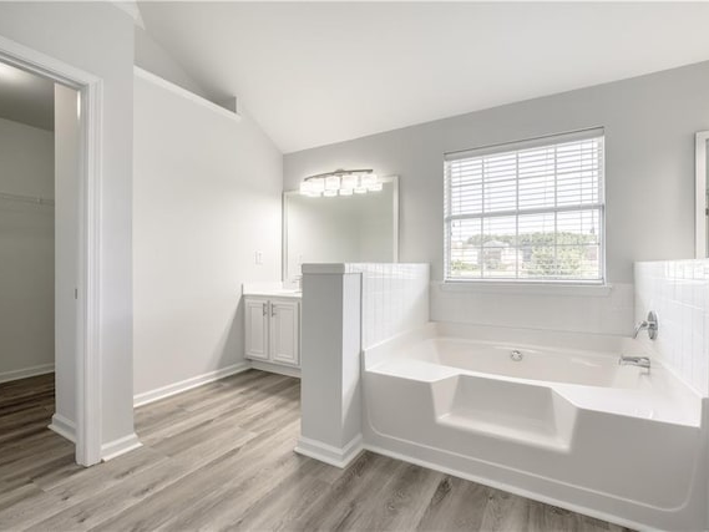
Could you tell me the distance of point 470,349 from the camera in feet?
8.71

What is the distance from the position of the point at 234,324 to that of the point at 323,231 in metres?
1.27

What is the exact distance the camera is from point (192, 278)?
3010mm

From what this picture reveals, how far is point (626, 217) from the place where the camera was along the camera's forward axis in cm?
228

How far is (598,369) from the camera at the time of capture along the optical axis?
7.25 ft

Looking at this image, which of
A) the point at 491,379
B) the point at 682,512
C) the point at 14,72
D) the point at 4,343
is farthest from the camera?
the point at 4,343

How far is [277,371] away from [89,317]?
1819 mm

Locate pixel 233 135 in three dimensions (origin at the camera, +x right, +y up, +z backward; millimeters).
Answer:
(-1144, 1250, -3369)

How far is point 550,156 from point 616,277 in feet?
3.29

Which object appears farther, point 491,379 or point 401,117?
point 401,117

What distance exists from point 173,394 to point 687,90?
4.22m

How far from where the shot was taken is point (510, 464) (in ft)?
5.22

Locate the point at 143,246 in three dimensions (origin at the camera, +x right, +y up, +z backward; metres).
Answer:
(-1.56, 0.15, -2.67)

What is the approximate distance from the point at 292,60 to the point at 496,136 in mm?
1759

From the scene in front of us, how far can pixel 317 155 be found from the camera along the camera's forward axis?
3676 mm

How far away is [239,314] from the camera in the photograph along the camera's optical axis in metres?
3.44

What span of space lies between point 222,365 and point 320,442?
172cm

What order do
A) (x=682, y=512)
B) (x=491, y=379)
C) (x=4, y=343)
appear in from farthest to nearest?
1. (x=4, y=343)
2. (x=491, y=379)
3. (x=682, y=512)

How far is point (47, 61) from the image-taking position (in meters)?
1.70

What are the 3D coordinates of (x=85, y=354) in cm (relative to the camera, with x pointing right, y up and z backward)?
(-136, -45, -184)

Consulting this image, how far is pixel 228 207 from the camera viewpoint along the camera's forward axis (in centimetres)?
331

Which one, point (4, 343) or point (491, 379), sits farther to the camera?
point (4, 343)

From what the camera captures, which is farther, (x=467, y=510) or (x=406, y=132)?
(x=406, y=132)
